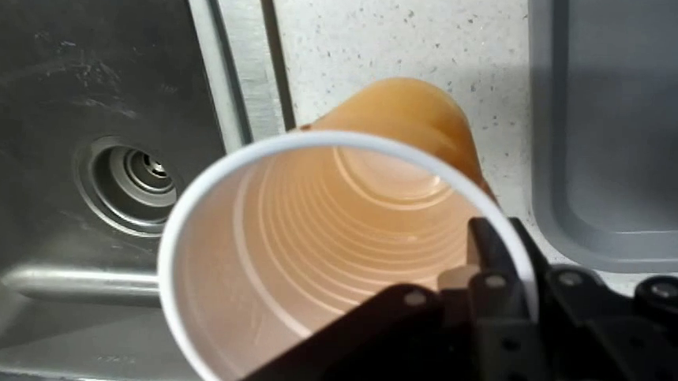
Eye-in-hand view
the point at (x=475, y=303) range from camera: 113 mm.
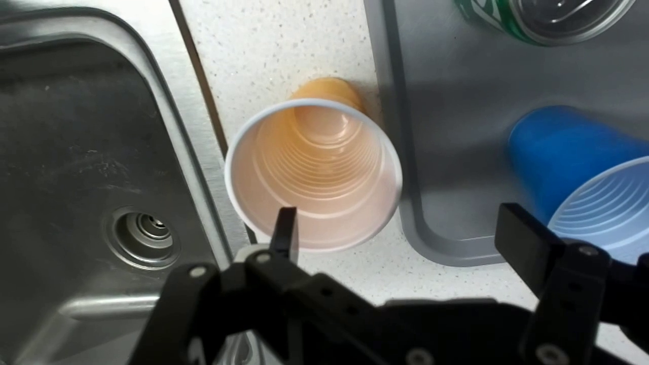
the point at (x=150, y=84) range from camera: 297 mm.
